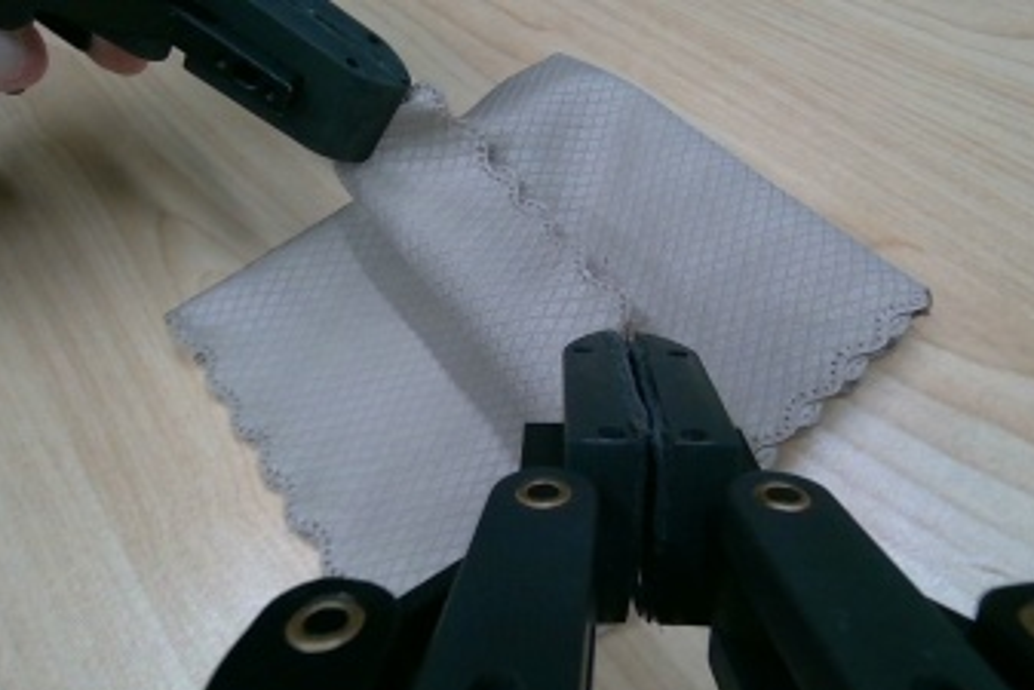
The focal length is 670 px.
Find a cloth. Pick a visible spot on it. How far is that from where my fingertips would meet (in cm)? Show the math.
Where the fingertips would meet: pixel (622, 406), depth ≈ 11.2 cm
Cloth: pixel (553, 222), depth ≈ 15.9 cm
Ahead = object depth − fingertip depth = 15.9 − 11.2 = 4.7 cm
Right of the fingertips ≈ -1.3 cm
Down from the fingertips ≈ -4.1 cm
Total distance = √(ahead² + right² + down²) = √(4.7² + (-1.3)² + (-4.1)²) = 6.4 cm
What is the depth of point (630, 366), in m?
0.096
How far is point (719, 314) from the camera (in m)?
0.140
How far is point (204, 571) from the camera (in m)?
0.134
